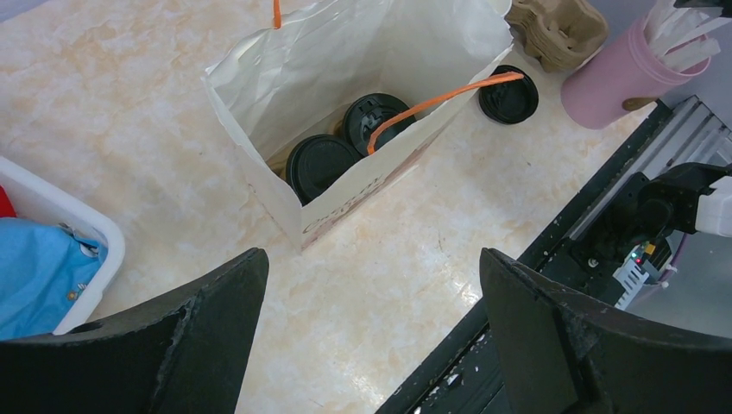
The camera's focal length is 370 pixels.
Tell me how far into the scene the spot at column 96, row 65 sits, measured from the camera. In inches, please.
19.6 in.
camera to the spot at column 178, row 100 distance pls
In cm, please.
I'd say 50.7 cm.
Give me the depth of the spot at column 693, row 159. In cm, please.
Around 63.3 cm.
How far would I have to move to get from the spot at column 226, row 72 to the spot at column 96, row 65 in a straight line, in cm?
That's roughly 37.7 cm.
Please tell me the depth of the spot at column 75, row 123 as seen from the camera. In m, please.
Close to 0.475 m.
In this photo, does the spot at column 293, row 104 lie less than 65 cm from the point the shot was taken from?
Yes.
